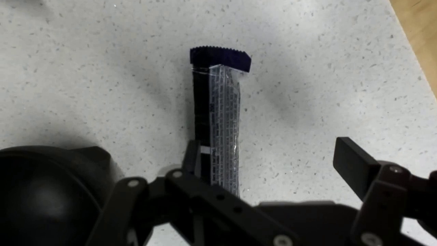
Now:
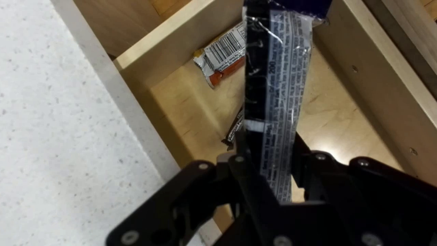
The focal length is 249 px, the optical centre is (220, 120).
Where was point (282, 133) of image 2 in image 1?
moved
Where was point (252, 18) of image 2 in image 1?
moved
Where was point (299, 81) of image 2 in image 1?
moved
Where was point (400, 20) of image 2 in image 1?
out of view
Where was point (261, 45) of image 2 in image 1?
moved
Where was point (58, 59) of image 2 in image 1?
out of view
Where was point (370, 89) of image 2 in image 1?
out of view
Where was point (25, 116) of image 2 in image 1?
out of view
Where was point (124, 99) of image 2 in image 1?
out of view
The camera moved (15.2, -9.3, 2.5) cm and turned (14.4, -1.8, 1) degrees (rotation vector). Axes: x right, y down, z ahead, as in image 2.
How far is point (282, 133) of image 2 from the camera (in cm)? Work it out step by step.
Match in image 1: it moved, so can't triangulate
Estimated depth ≈ 14.5 cm
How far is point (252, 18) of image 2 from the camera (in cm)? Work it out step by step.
Match in image 1: it moved, so can't triangulate
Estimated depth ≈ 12.6 cm
